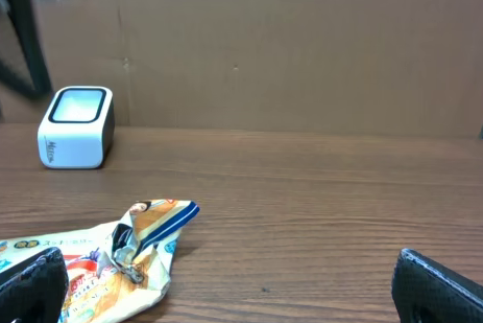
Prompt: Camera view: the packet left or right of the gripper?
Response: left

